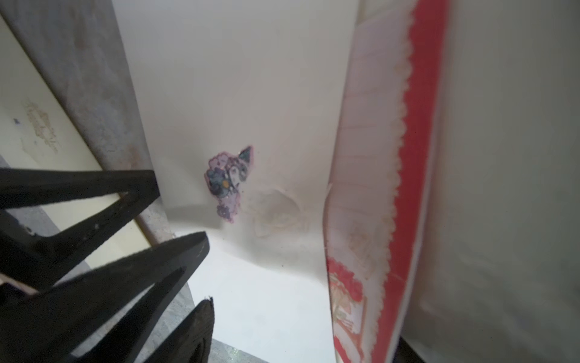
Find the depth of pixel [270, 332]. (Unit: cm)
12.9 centimetres
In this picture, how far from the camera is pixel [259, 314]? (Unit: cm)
12.6 centimetres
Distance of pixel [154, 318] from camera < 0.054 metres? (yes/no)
No
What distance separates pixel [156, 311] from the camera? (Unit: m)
0.089 metres
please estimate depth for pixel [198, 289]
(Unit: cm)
14.3 centimetres
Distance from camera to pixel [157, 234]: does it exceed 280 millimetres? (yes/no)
No
